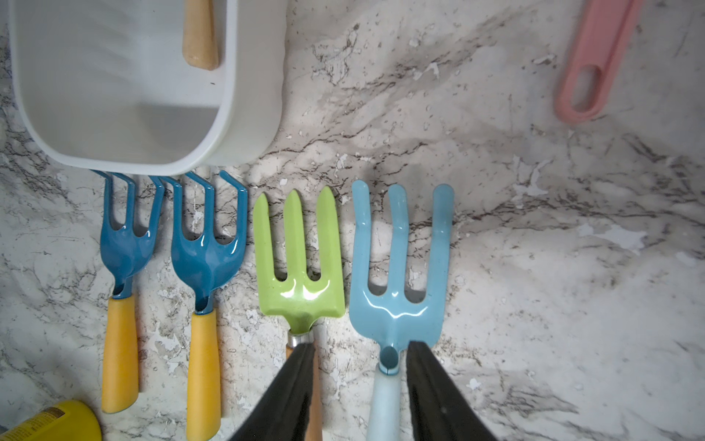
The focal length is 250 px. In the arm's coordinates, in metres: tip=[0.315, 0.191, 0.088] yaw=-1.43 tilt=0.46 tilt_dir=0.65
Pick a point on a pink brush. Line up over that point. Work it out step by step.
Pink brush: at (610, 17)
Where the gripper would land: (381, 290)
Offset right in the image ≈ 0.119 m
Offset up in the image ≈ 0.148 m
Image right, in the arm's axes = (cos(yaw), sin(yaw)) = (cos(-1.43), sin(-1.43)) = (0.140, -0.990)
Image up, in the arm's axes = (-sin(yaw), cos(yaw)) = (0.990, 0.140)
Move = offset right · image right + offset up · image up = 0.119 · (0.140, -0.990) + 0.148 · (0.990, 0.140) = (0.163, -0.097) m
New position = tip + move = (0.315, 0.191) + (0.163, -0.097) = (0.478, 0.094) m
Distance to move = √(0.163² + (-0.097)²) = 0.190 m
Lined up before the move (within 0.02 m)? 0.190 ≥ 0.02, so no
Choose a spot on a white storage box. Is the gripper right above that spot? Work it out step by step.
White storage box: at (121, 109)
Where the gripper would land: (381, 290)
Offset right in the image ≈ -0.215 m
Offset up in the image ≈ 0.125 m
Image right, in the arm's axes = (cos(yaw), sin(yaw)) = (cos(-1.43), sin(-1.43)) = (0.140, -0.990)
Image up, in the arm's axes = (-sin(yaw), cos(yaw)) = (0.990, 0.140)
Move = offset right · image right + offset up · image up = -0.215 · (0.140, -0.990) + 0.125 · (0.990, 0.140) = (0.094, 0.230) m
New position = tip + move = (0.315, 0.191) + (0.094, 0.230) = (0.409, 0.421) m
Distance to move = √(0.094² + 0.230²) = 0.248 m
Lined up (within 0.02 m)? 0.248 ≥ 0.02, so no
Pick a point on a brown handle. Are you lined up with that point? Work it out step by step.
Brown handle: at (199, 48)
Where the gripper would land: (381, 290)
Offset right in the image ≈ -0.126 m
Offset up in the image ≈ 0.154 m
Image right, in the arm's axes = (cos(yaw), sin(yaw)) = (cos(-1.43), sin(-1.43)) = (0.140, -0.990)
Image up, in the arm's axes = (-sin(yaw), cos(yaw)) = (0.990, 0.140)
Move = offset right · image right + offset up · image up = -0.126 · (0.140, -0.990) + 0.154 · (0.990, 0.140) = (0.135, 0.146) m
New position = tip + move = (0.315, 0.191) + (0.135, 0.146) = (0.450, 0.337) m
Distance to move = √(0.135² + 0.146²) = 0.199 m
Lined up (within 0.02 m)? 0.199 ≥ 0.02, so no
